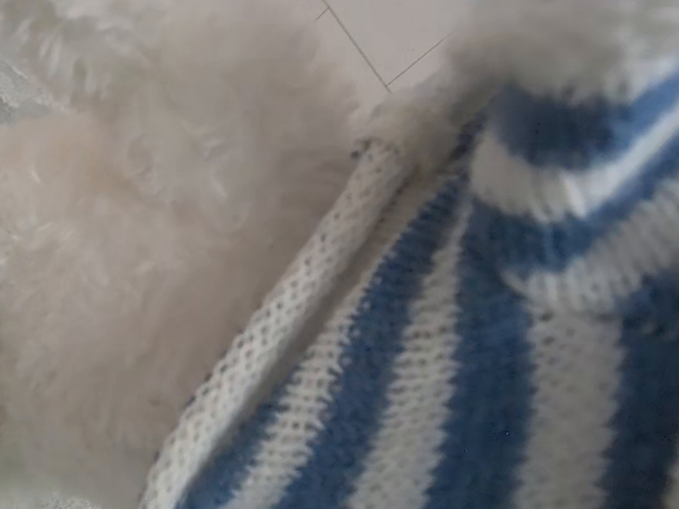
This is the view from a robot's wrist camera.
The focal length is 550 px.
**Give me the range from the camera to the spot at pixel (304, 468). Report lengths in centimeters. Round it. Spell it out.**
nine centimetres

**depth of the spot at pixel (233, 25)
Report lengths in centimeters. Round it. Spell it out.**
nine centimetres

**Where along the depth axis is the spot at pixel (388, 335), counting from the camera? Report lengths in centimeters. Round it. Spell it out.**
nine centimetres

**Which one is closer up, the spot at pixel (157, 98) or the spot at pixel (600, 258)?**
the spot at pixel (600, 258)

